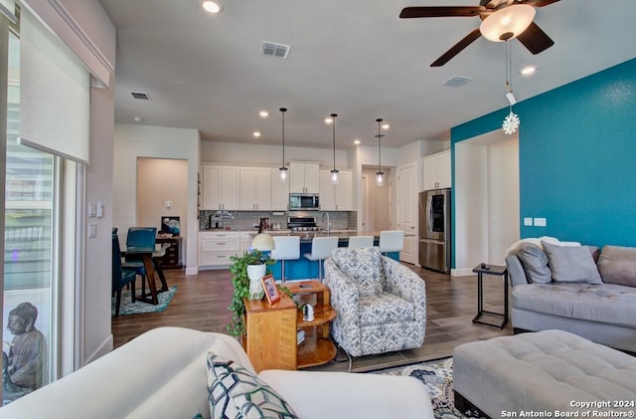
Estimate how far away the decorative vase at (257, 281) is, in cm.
209.6
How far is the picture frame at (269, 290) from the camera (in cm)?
206.8
